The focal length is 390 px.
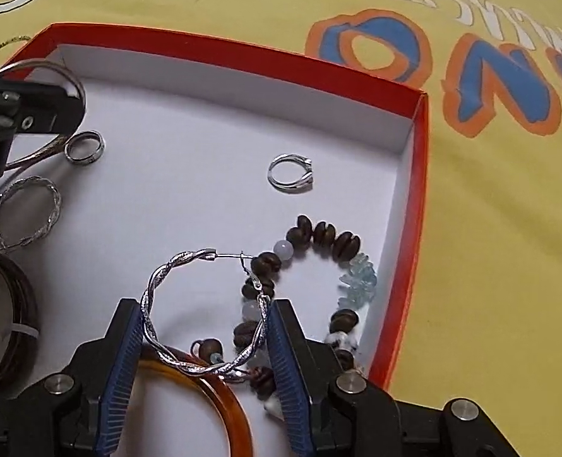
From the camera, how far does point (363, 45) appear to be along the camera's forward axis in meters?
0.225

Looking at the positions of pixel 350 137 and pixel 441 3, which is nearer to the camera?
pixel 350 137

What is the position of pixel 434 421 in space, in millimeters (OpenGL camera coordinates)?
(36, -43, -75)

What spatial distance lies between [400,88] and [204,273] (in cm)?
11.1

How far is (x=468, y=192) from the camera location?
0.170 metres

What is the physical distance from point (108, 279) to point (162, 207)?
3.8cm

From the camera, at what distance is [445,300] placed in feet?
0.466

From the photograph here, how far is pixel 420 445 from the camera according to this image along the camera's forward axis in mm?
70

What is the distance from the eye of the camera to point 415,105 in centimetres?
15.7

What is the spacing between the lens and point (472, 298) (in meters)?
0.143

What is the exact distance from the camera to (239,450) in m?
0.109

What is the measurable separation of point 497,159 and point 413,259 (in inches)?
4.36

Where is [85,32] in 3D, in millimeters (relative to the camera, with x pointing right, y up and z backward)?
(-100, 105, -169)

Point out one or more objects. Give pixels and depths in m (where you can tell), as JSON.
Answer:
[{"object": "beaded bracelet", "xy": [322, 279]}, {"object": "twisted silver hoop earring", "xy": [203, 316]}, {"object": "band ring", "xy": [84, 148]}, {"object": "red box", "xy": [417, 190], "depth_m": 0.130}, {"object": "small ring", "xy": [291, 171]}]

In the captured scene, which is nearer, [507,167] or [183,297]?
[183,297]

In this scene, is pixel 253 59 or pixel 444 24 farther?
pixel 444 24

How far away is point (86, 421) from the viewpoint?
6.3 centimetres

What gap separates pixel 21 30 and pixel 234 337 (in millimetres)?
305
